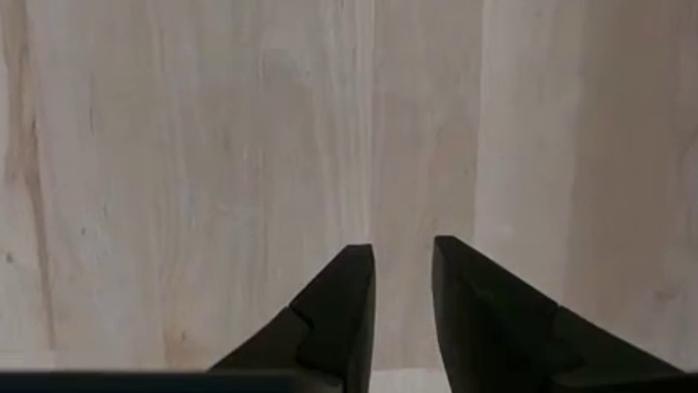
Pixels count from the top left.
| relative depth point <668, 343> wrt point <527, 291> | 19 cm |
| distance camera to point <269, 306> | 25 cm |
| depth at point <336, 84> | 23 cm |
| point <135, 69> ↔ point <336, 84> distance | 8 cm |
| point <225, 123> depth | 23 cm |
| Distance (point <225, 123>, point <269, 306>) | 8 cm |
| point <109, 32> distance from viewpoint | 21 cm |
